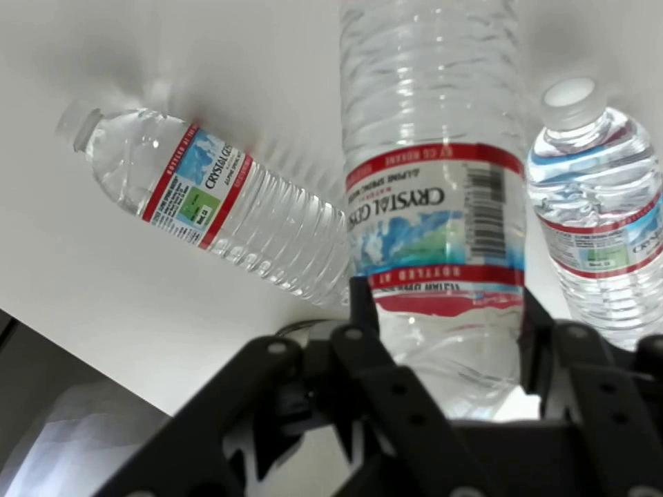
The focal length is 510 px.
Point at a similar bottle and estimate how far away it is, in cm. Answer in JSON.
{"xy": [181, 180], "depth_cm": 27.9}
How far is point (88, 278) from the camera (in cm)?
44.9
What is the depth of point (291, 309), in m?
0.45
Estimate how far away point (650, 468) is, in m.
0.07
